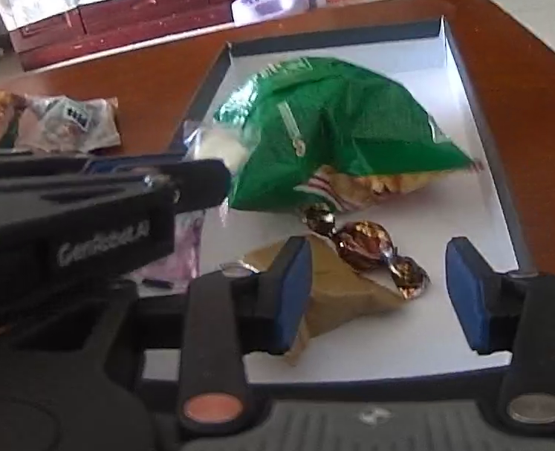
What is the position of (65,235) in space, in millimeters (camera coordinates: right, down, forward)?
(-43, 4, 108)

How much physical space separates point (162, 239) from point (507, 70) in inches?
12.96

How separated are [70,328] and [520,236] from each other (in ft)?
0.570

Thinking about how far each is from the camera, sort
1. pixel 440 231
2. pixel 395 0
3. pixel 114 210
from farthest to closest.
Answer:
pixel 395 0
pixel 440 231
pixel 114 210

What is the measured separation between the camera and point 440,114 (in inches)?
13.07

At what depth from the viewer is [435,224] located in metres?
0.256

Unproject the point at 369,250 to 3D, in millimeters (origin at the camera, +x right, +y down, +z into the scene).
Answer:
(39, 11, 236)

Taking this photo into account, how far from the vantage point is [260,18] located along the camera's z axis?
176.3 cm

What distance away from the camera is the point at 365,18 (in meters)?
0.506

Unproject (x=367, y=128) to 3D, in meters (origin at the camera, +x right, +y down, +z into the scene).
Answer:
(0.042, -0.045, 0.253)

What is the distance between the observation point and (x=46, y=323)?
96mm

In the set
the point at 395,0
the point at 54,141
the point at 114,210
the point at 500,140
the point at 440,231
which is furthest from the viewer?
the point at 395,0

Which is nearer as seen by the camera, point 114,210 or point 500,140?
point 114,210

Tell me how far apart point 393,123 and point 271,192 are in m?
0.066

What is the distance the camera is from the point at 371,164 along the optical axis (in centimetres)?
25.3

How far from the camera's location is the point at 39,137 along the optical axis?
0.391 metres

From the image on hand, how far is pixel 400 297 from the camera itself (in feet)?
0.738

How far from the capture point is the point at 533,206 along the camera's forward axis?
263 millimetres

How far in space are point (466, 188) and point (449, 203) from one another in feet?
0.046

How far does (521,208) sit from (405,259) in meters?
0.080

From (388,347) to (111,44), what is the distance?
6.652ft

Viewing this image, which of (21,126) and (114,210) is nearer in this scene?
(114,210)
